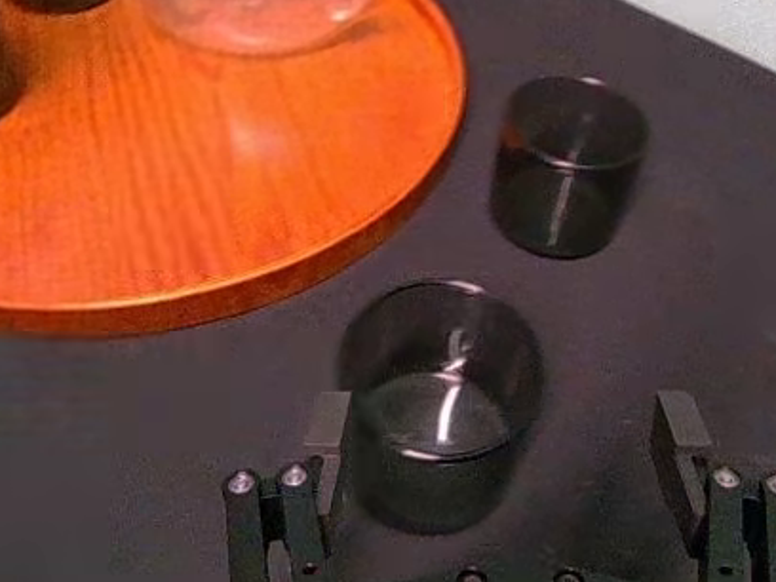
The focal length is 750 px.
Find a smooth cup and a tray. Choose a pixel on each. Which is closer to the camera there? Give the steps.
Smooth cup: pixel (442, 360), depth: about 28.4 cm
Tray: pixel (162, 187), depth: about 34.4 cm
Depths: 28.4 < 34.4
Closer: smooth cup
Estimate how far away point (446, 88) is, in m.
0.42
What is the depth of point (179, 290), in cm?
28.5
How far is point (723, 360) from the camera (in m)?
0.32
